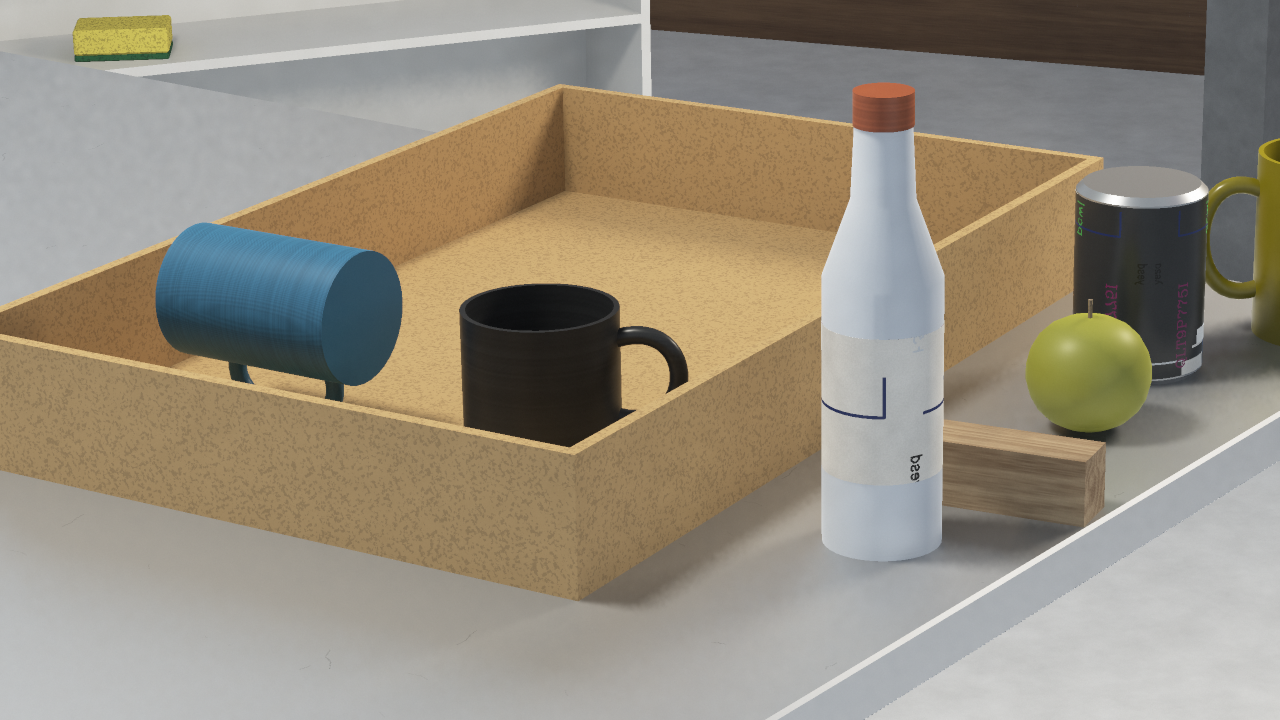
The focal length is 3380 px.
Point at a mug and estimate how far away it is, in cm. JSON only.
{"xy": [279, 304], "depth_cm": 178.6}
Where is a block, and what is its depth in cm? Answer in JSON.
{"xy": [1022, 473], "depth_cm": 170.8}
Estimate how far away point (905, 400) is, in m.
1.64
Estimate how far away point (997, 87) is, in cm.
540.5
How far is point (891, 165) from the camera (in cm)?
161.5
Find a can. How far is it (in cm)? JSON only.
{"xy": [1145, 259], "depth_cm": 187.6}
